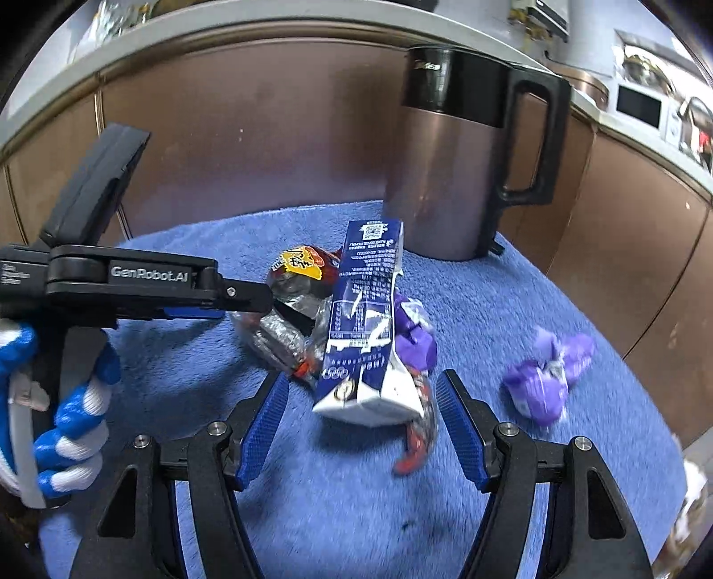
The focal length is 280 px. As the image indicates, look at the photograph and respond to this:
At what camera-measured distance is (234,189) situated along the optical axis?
0.35 meters

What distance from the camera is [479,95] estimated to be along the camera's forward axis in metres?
0.19

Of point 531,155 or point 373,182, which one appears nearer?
point 373,182

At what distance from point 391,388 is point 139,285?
11.6 centimetres

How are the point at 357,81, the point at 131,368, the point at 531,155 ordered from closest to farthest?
the point at 131,368 < the point at 357,81 < the point at 531,155

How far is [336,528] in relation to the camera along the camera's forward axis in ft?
0.35

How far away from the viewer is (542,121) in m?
0.44

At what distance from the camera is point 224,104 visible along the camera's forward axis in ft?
0.85

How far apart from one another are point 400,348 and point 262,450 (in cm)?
11.5

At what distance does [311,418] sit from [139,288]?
0.402 ft

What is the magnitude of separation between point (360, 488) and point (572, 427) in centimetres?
16.3

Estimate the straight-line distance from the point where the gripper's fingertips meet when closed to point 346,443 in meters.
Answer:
0.05

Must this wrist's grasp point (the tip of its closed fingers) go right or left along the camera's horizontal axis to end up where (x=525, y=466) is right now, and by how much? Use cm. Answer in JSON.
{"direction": "right", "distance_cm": 4.3}

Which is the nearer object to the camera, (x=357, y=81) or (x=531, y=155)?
(x=357, y=81)

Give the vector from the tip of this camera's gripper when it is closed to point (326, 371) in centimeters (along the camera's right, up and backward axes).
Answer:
(-1.9, 0.3, -0.3)

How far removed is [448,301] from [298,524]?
21.6 cm

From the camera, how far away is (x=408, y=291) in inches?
10.09

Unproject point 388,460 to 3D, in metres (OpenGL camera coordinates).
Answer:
(0.015, -0.091, -0.140)

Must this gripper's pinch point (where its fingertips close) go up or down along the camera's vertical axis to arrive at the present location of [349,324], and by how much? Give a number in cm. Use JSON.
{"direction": "up", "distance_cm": 2.5}

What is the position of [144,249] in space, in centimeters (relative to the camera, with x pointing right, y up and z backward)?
(-29.9, 7.4, -28.6)

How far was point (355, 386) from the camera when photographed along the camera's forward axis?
119mm

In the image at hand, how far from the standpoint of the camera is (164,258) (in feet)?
0.30

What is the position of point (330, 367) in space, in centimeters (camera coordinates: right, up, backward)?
(-1.6, -3.2, -13.3)

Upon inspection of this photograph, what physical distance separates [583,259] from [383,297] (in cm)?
92.0

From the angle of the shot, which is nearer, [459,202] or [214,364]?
[214,364]

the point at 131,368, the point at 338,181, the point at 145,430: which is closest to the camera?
the point at 145,430

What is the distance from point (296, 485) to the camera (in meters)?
0.12
